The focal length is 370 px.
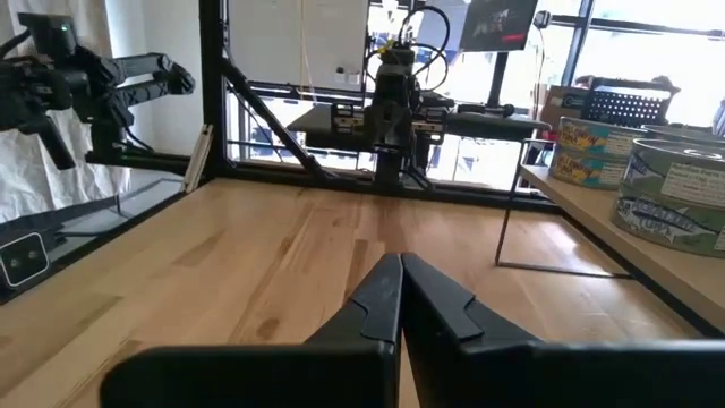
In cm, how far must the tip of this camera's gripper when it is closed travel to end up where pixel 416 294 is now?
2.6

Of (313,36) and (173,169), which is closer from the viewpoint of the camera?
(173,169)

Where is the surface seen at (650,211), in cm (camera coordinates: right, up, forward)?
(19.9, -0.4, 26.0)

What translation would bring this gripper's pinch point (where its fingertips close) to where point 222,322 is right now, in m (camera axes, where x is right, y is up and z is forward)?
(-0.153, -0.093, 0.245)

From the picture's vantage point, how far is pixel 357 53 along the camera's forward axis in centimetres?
306.1

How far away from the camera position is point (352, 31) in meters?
3.017

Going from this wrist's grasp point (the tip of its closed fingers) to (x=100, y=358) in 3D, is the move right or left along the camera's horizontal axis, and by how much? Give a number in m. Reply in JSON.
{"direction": "left", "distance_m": 0.231}

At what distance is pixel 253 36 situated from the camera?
3.071 meters

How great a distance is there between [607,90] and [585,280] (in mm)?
1959

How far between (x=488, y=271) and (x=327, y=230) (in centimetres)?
24.5

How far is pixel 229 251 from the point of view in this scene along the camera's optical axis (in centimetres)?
48.2

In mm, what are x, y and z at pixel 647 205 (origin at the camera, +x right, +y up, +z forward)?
(197, 0, 261)

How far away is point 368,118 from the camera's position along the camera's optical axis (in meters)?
0.561

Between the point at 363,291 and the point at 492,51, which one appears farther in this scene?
the point at 492,51

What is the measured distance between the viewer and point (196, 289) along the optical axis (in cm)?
39.8

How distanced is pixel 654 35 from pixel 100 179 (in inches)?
163.04

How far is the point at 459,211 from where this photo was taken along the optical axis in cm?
72.6

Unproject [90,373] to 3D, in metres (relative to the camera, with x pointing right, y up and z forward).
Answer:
(-0.218, -0.130, 0.283)

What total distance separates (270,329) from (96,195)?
7.877 feet

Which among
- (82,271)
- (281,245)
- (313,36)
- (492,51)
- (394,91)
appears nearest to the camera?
(82,271)

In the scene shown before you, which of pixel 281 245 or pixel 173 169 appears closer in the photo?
pixel 281 245

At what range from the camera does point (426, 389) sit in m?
0.079

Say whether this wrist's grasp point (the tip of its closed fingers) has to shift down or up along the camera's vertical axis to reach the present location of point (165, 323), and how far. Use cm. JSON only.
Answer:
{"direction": "down", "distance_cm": 9.2}

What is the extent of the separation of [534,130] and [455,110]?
236mm

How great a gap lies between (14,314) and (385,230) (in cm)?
44.3

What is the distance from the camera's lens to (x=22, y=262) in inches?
13.99

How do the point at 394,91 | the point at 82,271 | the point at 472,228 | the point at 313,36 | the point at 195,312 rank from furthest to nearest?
the point at 313,36 > the point at 472,228 > the point at 394,91 > the point at 82,271 > the point at 195,312
